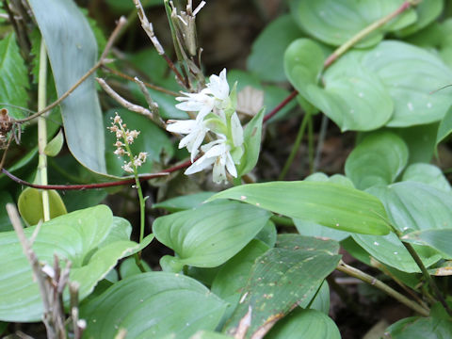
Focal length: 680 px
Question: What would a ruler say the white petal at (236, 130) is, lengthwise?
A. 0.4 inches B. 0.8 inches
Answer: B

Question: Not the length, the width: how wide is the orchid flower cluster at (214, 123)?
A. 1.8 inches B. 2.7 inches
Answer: A

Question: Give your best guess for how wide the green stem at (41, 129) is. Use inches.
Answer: 0.2 inches

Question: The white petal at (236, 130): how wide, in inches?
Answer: 0.3 inches

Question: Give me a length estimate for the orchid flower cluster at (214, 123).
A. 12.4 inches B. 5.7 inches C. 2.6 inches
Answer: C

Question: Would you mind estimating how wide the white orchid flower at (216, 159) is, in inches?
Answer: 1.0 inches

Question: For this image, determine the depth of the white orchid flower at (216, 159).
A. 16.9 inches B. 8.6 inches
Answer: A

